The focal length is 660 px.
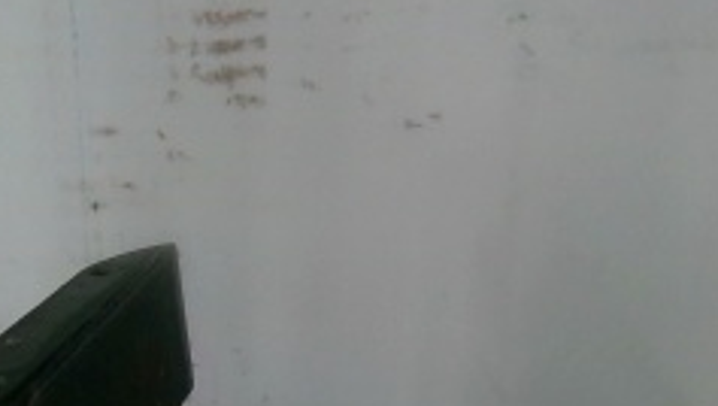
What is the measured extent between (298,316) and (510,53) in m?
0.144

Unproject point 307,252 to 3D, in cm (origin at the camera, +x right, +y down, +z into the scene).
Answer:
(-2.1, 2.2, 28.5)

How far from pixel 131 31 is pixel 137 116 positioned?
0.110ft

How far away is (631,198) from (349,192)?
0.401 ft

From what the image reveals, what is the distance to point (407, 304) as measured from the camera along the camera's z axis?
0.943 ft

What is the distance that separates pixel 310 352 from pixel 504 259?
9.5cm

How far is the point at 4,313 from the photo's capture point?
0.294 meters

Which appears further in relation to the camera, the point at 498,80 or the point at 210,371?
the point at 210,371

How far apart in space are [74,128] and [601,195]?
22.3cm

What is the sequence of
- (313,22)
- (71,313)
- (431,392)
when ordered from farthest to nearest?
(431,392), (313,22), (71,313)

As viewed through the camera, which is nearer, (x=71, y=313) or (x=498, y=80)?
(x=71, y=313)

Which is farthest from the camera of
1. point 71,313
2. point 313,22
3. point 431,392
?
point 431,392

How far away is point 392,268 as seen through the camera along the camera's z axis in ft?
0.936

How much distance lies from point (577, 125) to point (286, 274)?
14.0 centimetres

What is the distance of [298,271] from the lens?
0.938ft

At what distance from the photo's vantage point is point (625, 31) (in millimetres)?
271

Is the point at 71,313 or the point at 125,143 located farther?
the point at 125,143

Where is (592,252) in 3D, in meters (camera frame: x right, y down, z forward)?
(0.103, 0.022, 0.282)

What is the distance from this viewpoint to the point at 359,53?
0.273m

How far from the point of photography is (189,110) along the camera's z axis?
0.912 feet

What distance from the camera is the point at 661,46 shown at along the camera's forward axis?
272 millimetres

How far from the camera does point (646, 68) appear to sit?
0.895 feet

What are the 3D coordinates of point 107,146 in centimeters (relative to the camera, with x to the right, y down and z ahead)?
(-10.3, -2.3, 28.1)
